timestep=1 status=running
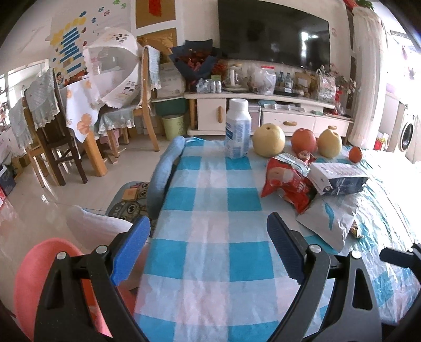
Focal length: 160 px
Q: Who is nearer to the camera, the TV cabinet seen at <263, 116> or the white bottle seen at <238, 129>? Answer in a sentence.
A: The white bottle is nearer.
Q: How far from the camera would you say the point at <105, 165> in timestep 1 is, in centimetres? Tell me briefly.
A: Roughly 124.4 centimetres from the viewpoint.
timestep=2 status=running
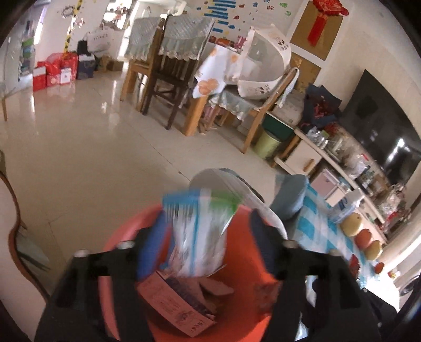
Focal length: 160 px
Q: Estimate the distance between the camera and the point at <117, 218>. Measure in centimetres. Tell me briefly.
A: 63.6 centimetres.
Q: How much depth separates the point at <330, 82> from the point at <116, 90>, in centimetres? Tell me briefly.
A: Roughly 57.3 centimetres.
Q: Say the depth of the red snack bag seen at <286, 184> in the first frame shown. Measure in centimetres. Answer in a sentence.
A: It's 24.2 centimetres away.
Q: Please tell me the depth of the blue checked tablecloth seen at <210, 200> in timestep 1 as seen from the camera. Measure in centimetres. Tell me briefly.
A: Somewhere near 27.2 centimetres.
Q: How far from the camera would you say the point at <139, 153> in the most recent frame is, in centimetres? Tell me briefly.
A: 98.1 centimetres from the camera.
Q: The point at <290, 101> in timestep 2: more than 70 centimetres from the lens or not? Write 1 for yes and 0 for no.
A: 1
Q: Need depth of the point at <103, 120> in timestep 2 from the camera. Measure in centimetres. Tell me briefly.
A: Looks like 110.0 centimetres.
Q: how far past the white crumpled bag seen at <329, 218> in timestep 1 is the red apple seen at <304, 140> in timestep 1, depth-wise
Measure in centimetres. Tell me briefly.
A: Around 16.6 centimetres deeper.
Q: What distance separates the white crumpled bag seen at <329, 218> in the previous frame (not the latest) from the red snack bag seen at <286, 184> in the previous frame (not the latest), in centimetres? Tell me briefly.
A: About 9.3 centimetres, straight-line.
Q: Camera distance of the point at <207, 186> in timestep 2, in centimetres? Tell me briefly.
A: Roughly 33.3 centimetres.
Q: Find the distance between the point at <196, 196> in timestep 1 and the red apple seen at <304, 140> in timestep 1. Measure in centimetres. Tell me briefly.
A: Best guess: 29.9 centimetres.
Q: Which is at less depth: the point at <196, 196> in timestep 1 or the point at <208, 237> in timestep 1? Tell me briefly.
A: Going with the point at <208, 237> in timestep 1.
